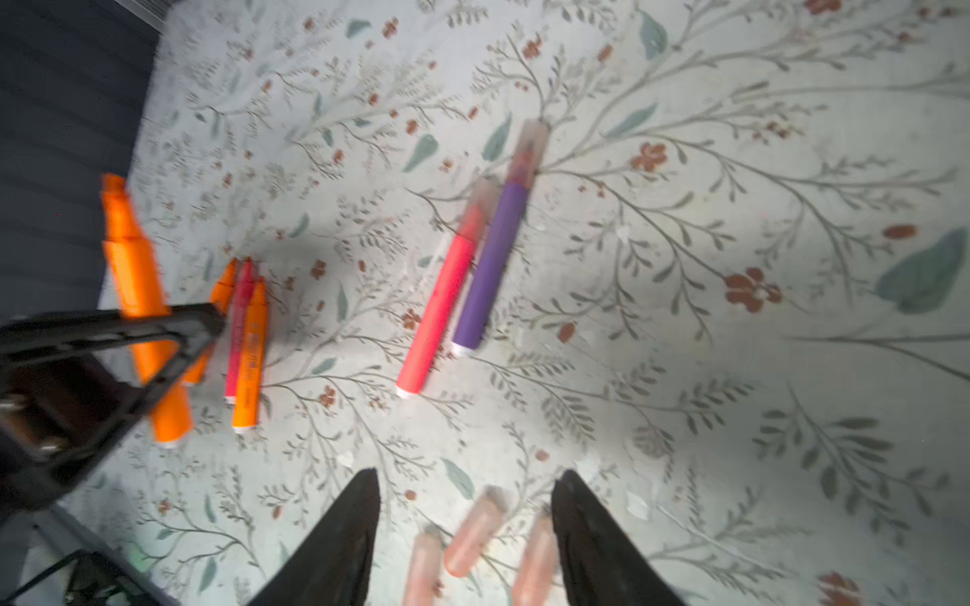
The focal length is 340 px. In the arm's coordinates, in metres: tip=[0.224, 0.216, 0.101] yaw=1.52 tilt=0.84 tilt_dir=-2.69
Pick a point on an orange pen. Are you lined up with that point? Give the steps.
Orange pen: pixel (129, 253)
Going straight down, the gripper lands at: (548, 443)
Error right in the picture ≈ -0.144 m
Error up in the picture ≈ 0.079 m
Picture right, in the arm's axes = (cos(yaw), sin(yaw)) = (cos(1.52), sin(1.52)) = (0.051, 0.999)
Picture up, in the arm's axes = (-sin(yaw), cos(yaw)) = (-0.999, 0.051)
Move = error right * picture right + error up * picture up = -0.144 * (0.051, 0.999) + 0.079 * (-0.999, 0.051) = (-0.086, -0.140) m
Goal = tip + move = (0.224, 0.216) + (-0.086, -0.140) = (0.138, 0.076) m
Length of the move = sqrt((-0.086)^2 + (-0.140)^2) = 0.164 m
Lined up (within 0.02 m)? 0.164 >= 0.02, so no
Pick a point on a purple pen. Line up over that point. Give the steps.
Purple pen: pixel (533, 137)
Going straight down, the gripper lands at: (548, 443)
Error right in the picture ≈ 0.005 m (measured parallel to the ground, though from here the point appears left of the landing spot)
Error up in the picture ≈ 0.156 m
Picture right, in the arm's axes = (cos(yaw), sin(yaw)) = (cos(1.52), sin(1.52)) = (0.051, 0.999)
Picture up, in the arm's axes = (-sin(yaw), cos(yaw)) = (-0.999, 0.051)
Move = error right * picture right + error up * picture up = 0.005 * (0.051, 0.999) + 0.156 * (-0.999, 0.051) = (-0.156, 0.013) m
Goal = tip + move = (0.224, 0.216) + (-0.156, 0.013) = (0.068, 0.229) m
Length of the move = sqrt((-0.156)^2 + 0.013^2) = 0.157 m
Lined up before the move (within 0.02 m)? 0.157 >= 0.02, so no
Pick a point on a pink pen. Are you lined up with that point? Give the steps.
Pink pen: pixel (247, 283)
Going straight down, the gripper lands at: (548, 443)
Error right in the picture ≈ -0.263 m
Error up in the picture ≈ 0.113 m
Picture right, in the arm's axes = (cos(yaw), sin(yaw)) = (cos(1.52), sin(1.52)) = (0.051, 0.999)
Picture up, in the arm's axes = (-sin(yaw), cos(yaw)) = (-0.999, 0.051)
Move = error right * picture right + error up * picture up = -0.263 * (0.051, 0.999) + 0.113 * (-0.999, 0.051) = (-0.126, -0.257) m
Goal = tip + move = (0.224, 0.216) + (-0.126, -0.257) = (0.098, -0.041) m
Length of the move = sqrt((-0.126)^2 + (-0.257)^2) = 0.286 m
Lined up (within 0.02 m)? 0.286 >= 0.02, so no
